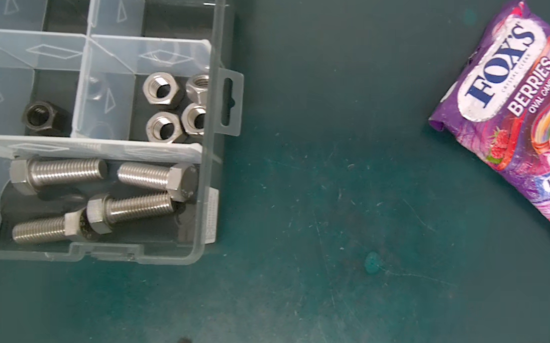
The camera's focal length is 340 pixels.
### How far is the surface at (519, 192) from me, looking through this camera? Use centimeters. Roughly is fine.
About 24 cm from the camera.

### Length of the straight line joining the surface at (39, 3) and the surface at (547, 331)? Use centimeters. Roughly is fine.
Looks like 46 cm.

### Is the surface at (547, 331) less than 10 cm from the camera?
no

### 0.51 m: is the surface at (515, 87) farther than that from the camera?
no

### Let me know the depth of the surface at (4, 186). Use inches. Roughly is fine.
11 in from the camera.

